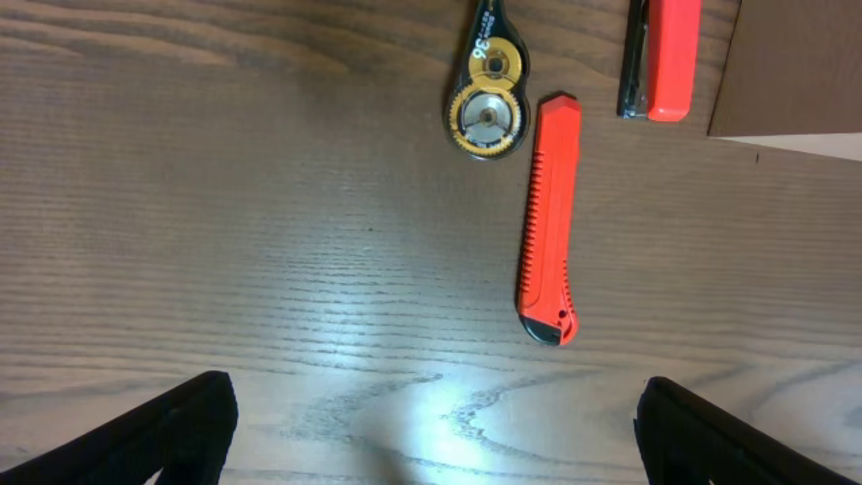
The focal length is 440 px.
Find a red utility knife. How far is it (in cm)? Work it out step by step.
Position in the image: (546, 309)
Edge pixels: (547, 342), (550, 100)
Span in the image = √((550 - 547)² + (342 - 100)²) = 242 px
Real span ≈ 14.4 cm
Depth = focal length × real span / span in the image = 440 × 14.4 / 242 = 26.2 cm
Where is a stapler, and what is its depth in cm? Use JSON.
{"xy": [656, 78], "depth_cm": 22.0}
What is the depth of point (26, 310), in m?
0.247
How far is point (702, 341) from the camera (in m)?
0.302
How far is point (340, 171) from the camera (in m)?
0.251
